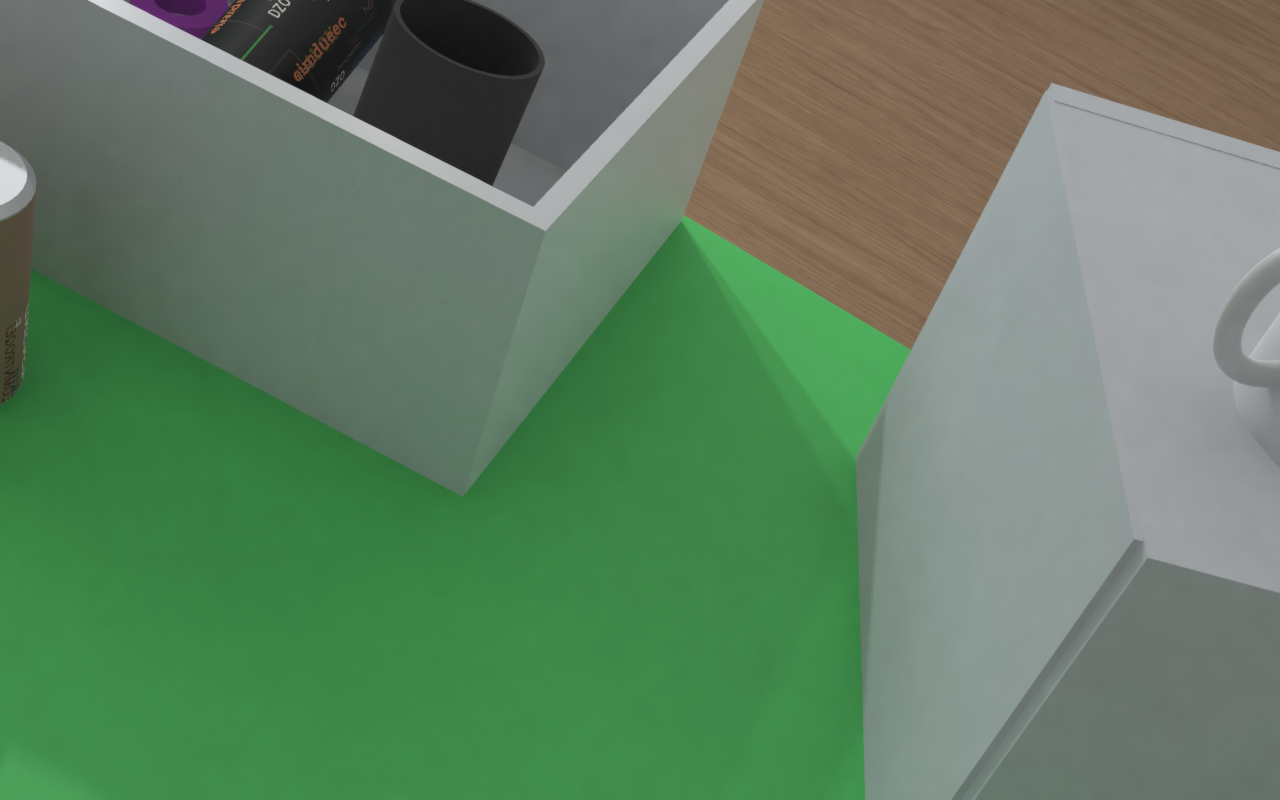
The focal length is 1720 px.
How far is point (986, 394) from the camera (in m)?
0.77
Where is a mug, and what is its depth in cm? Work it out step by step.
Location: (447, 90)
Endpoints: (378, 48), (524, 111)
Size in pixels = sqrt((524 - 378)^2 + (111 - 48)^2) = 159 px
Actual size ≈ 7.9 cm
Depth = focal length * actual size / size in pixels = 1720 * 7.9 / 159 = 85.5 cm
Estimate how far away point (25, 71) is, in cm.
81.0
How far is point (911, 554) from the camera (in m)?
0.81
